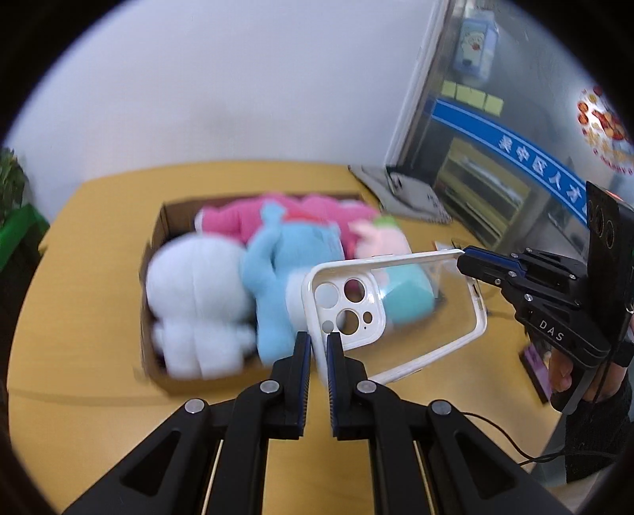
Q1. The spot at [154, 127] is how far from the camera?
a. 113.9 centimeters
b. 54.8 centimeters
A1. b.

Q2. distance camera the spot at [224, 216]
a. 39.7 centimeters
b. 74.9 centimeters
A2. a.

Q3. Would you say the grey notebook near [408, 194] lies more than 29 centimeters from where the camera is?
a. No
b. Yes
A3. b.

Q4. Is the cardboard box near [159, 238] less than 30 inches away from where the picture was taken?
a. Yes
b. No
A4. a.

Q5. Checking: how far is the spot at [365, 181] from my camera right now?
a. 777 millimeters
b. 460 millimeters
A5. a.

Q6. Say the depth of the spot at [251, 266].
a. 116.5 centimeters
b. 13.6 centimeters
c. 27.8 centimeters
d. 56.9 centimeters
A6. c.

